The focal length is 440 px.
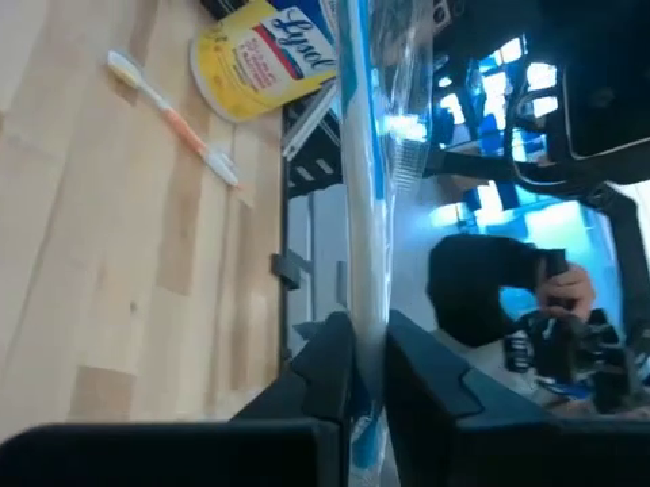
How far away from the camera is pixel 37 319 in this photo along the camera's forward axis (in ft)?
0.89

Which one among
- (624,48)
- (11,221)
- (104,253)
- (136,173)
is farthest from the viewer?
(136,173)

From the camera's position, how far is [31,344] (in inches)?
10.41

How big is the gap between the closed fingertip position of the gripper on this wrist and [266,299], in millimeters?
397

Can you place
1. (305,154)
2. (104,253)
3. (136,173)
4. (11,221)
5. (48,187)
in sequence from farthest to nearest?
(305,154), (136,173), (104,253), (48,187), (11,221)

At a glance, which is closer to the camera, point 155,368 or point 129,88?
point 155,368

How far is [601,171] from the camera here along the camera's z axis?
154mm

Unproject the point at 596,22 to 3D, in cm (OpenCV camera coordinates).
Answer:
(9.1, -7.5, 14.6)

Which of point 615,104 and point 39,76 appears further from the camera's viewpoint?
point 39,76

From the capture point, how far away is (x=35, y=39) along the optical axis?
32.0 centimetres

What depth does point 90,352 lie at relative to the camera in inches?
11.66

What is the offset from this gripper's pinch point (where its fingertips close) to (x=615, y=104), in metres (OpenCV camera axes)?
(0.088, -0.067, 0.038)

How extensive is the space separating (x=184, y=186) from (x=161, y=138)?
0.158 feet

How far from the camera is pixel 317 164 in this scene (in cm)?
80.3

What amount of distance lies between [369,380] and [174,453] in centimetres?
5.9

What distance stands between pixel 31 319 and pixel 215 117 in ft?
1.00

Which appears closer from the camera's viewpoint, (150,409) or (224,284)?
(150,409)

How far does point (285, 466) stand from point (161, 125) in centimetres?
43.1

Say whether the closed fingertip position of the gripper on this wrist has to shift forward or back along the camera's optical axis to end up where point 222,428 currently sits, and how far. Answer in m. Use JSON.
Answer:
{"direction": "back", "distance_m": 0.074}

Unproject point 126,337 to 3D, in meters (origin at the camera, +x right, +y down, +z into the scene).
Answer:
(-0.147, 0.070, 0.325)

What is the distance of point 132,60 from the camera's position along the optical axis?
400 millimetres

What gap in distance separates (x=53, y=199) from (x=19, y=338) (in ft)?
0.32

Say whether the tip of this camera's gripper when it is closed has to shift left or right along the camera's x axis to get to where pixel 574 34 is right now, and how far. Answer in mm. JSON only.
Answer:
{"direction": "right", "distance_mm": 76}

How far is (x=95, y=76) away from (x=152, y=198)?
0.11 metres

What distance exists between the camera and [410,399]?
74mm

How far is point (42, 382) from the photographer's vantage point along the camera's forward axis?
0.26 metres

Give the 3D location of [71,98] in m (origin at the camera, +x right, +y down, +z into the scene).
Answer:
(-0.194, -0.111, 0.334)
